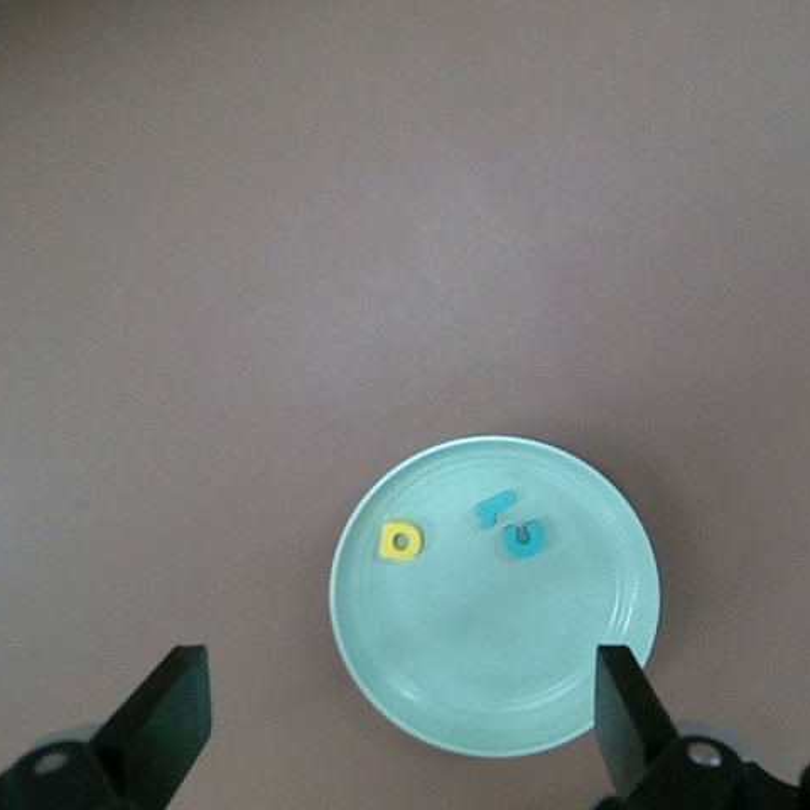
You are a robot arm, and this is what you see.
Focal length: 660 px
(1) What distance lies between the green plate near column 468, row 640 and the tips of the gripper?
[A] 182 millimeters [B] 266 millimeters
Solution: [B] 266 millimeters
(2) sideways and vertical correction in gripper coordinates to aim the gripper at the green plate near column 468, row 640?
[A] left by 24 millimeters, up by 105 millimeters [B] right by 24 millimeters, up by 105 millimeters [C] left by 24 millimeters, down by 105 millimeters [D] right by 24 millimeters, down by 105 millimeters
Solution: [D] right by 24 millimeters, down by 105 millimeters
